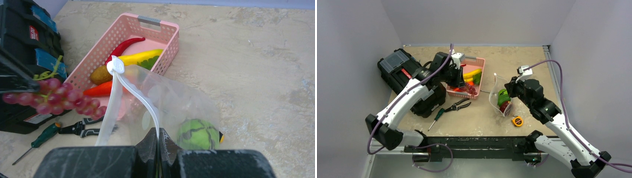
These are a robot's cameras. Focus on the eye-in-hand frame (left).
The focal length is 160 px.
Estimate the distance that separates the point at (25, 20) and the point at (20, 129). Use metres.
Estimated: 0.31 metres.
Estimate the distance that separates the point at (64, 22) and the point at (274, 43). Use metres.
Estimated: 0.80 metres.
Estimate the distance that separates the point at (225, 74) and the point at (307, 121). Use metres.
Estimated: 0.20 metres.
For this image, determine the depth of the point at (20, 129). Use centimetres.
About 44 centimetres.
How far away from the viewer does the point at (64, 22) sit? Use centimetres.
About 70 centimetres from the camera.
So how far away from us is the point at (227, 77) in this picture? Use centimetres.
Around 43 centimetres.
